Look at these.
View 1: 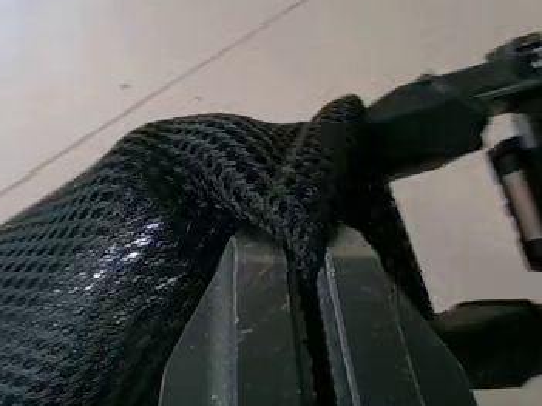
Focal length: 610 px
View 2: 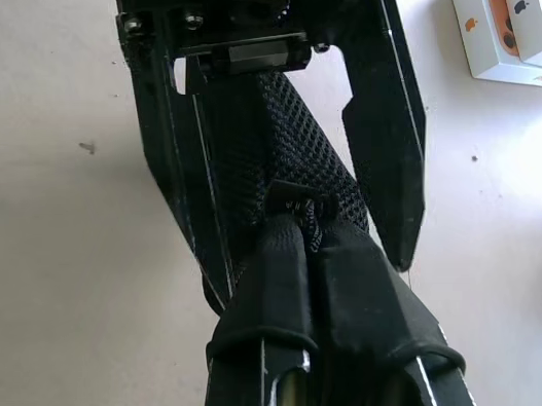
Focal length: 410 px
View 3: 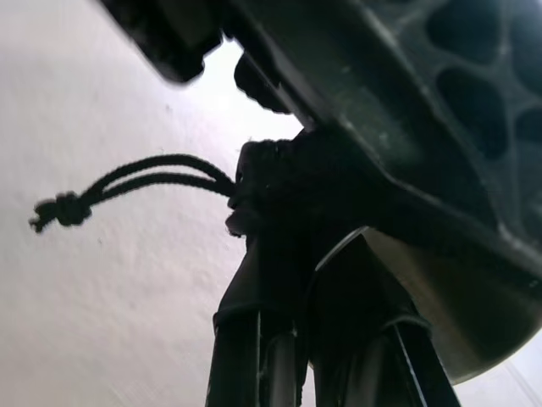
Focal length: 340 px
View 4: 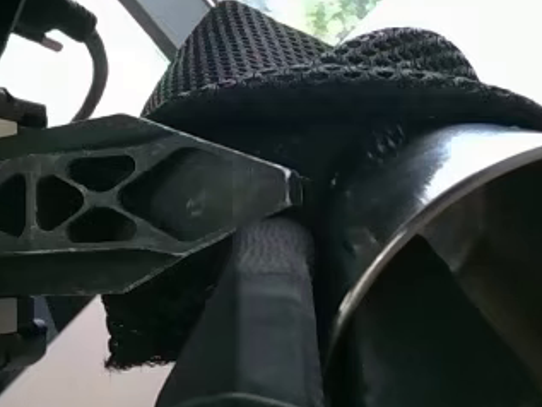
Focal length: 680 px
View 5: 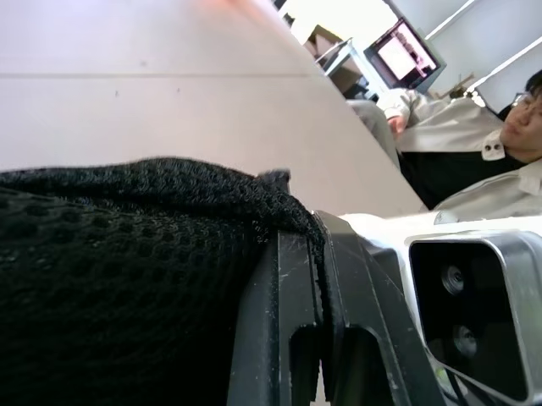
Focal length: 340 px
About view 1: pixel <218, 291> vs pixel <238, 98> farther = pixel <238, 98>
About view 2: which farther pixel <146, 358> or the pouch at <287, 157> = pixel <146, 358>
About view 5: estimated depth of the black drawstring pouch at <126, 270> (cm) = 6.2
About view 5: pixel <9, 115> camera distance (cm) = 17.7
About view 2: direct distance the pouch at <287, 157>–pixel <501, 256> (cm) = 28.0
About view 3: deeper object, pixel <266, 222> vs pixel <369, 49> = pixel <266, 222>
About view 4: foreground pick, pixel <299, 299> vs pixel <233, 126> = pixel <299, 299>
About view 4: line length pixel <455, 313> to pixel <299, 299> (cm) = 1.4
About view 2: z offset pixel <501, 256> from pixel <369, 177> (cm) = 19.8
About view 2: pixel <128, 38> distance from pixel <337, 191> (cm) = 7.5
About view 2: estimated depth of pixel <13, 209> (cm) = 19.3
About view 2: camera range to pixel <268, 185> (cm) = 12.2
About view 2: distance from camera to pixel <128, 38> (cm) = 11.1
